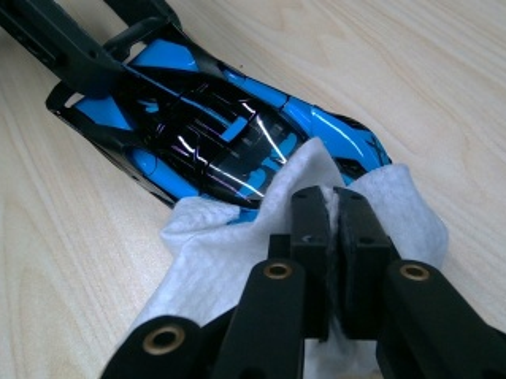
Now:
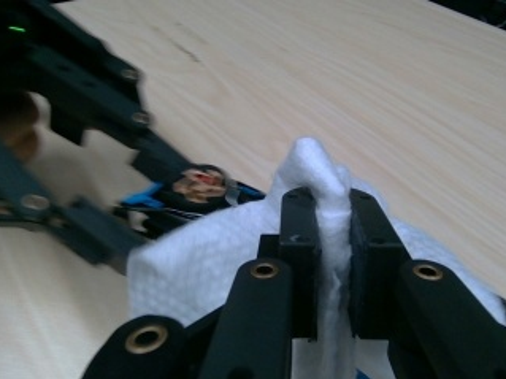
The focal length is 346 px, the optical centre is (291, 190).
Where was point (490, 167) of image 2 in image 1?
out of view
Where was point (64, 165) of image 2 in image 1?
hidden
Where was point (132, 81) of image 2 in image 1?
moved
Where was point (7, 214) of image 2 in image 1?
moved
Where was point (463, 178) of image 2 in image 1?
out of view
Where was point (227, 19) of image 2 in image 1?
out of view
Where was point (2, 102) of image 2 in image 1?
out of view
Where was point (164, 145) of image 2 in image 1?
moved
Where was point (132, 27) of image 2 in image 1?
out of view
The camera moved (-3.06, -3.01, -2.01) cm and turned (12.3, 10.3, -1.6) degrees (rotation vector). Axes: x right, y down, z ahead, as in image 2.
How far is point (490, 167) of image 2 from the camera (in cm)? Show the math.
Match in image 1: out of view, so can't triangulate
Depth by eye ≈ 24.4 cm
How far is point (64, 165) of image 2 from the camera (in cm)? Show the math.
Match in image 1: hidden, so can't triangulate
Depth by eye ≈ 22.0 cm
